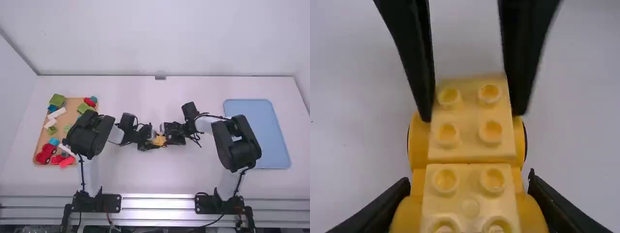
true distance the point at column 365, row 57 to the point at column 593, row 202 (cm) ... 20.9
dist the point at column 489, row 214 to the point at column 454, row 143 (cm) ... 2.6
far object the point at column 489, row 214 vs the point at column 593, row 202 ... point at column 593, row 202
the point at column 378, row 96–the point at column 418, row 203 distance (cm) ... 10.5
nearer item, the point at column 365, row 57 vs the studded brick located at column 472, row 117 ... studded brick located at column 472, row 117
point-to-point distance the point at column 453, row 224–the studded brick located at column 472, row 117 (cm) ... 3.8
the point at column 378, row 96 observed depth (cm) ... 14.7
